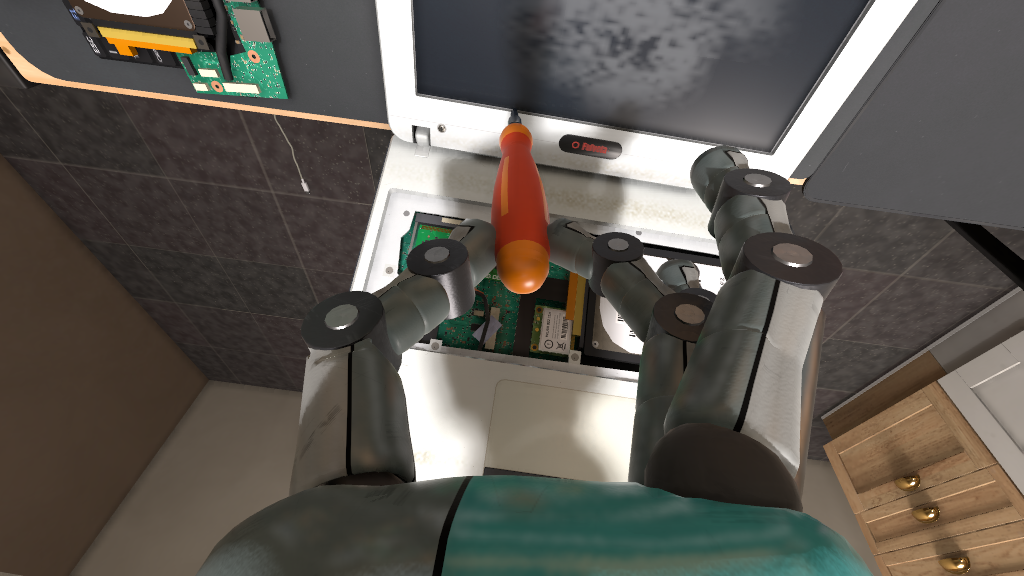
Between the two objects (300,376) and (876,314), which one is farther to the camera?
(300,376)

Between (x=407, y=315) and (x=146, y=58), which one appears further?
(x=146, y=58)

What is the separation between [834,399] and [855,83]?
214.9 centimetres

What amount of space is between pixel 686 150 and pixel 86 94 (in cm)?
158.4

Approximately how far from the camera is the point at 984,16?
195mm

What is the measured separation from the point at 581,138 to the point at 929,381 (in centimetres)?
200.0

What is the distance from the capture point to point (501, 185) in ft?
0.42

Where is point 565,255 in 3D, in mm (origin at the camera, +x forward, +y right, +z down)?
(110, 15, -9)

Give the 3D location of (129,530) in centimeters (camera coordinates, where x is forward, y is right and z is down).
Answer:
(173.7, -171.4, 108.7)

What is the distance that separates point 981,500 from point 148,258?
3.03 meters

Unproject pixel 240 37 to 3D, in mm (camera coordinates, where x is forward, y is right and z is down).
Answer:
(228, -160, -147)

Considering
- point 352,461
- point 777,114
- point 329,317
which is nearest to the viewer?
point 352,461

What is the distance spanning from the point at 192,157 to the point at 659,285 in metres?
1.53

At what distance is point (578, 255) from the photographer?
0.353 feet

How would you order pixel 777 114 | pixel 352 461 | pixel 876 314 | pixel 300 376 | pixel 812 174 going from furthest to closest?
pixel 300 376 > pixel 876 314 > pixel 812 174 > pixel 777 114 > pixel 352 461

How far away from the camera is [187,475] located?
190.8 centimetres

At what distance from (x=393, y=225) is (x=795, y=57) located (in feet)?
0.81

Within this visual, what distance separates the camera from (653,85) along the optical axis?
223 millimetres

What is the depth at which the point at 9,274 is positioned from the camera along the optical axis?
4.248 ft

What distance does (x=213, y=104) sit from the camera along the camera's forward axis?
269 mm

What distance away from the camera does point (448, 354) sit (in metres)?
0.23

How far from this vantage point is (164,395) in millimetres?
1962

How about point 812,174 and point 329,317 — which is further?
point 812,174
